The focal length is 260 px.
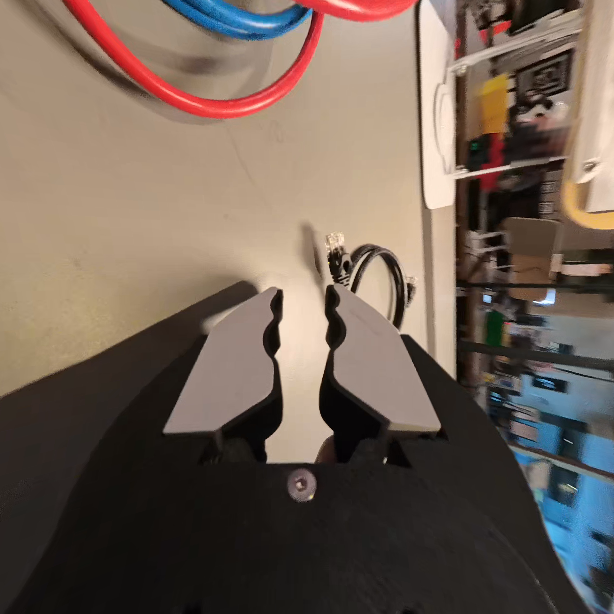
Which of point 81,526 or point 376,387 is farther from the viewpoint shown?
point 376,387

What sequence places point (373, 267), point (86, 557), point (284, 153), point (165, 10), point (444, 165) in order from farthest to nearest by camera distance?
point (444, 165) → point (373, 267) → point (284, 153) → point (165, 10) → point (86, 557)

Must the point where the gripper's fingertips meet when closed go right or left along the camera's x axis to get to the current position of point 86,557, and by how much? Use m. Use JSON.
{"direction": "left", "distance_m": 0.034}

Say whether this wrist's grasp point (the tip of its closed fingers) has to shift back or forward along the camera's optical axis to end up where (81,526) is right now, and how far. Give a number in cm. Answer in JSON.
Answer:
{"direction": "back", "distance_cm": 9.6}

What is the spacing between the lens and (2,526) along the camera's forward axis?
0.256ft

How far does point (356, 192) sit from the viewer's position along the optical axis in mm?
218

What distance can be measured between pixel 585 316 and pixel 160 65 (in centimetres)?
643.5

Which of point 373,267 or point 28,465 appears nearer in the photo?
point 28,465

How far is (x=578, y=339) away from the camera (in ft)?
15.148

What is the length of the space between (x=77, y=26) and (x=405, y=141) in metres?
0.289

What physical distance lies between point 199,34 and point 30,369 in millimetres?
146

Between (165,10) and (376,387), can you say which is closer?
(376,387)

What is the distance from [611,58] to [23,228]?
21.07 inches

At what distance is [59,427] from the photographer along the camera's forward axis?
0.086 m

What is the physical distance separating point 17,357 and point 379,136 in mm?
284

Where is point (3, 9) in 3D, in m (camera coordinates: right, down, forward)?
(-0.084, -0.082, 0.071)

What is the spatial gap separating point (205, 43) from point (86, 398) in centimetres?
15.4

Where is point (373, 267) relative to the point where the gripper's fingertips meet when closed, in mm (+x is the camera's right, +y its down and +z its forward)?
(65, -30, 105)

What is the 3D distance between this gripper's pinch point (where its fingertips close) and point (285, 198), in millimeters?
60

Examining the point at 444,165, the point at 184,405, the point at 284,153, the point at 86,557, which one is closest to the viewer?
the point at 86,557

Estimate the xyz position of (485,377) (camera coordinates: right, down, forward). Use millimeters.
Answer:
(1296, 513, 1873)

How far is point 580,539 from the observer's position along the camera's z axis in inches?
163.15

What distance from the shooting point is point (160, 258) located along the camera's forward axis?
0.348 feet

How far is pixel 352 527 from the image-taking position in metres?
0.045

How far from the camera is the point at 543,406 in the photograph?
15.019ft

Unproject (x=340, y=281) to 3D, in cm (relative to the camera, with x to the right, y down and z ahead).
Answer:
(2.4, -1.8, 18.2)

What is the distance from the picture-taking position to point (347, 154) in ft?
0.668
